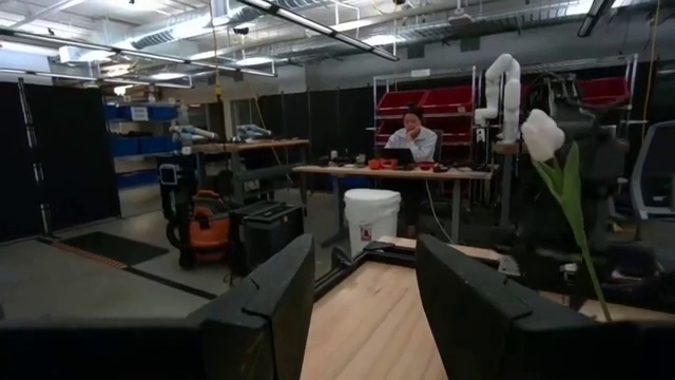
Relative to the spot at pixel x=173, y=243, the spot at pixel x=88, y=246 is further back by 0.51 m.
Relative to the spot at pixel x=447, y=175, the spot at pixel x=427, y=110 is further back by 1.03 m.
Relative to the person at x=413, y=131, the spot at pixel x=350, y=137 is further back by 1.03 m.
Relative to the spot at pixel x=550, y=306, the spot at pixel x=79, y=69 is further back by 4.83 m.
